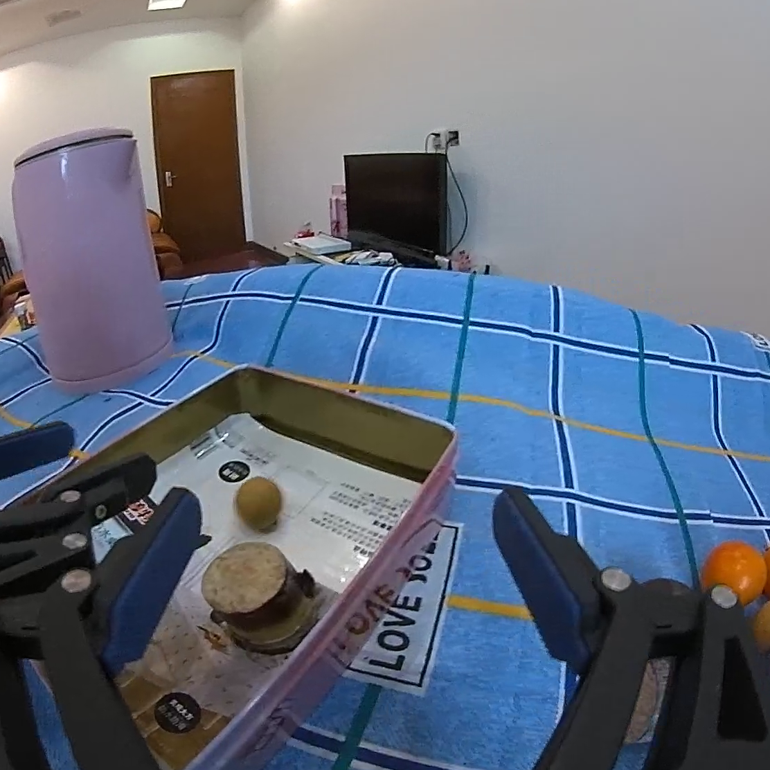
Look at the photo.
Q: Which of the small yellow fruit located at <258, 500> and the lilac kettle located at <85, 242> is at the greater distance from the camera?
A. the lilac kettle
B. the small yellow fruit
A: A
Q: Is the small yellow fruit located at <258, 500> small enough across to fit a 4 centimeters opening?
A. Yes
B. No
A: A
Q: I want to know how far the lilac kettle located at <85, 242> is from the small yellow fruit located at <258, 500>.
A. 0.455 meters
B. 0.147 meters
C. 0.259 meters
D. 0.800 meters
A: C
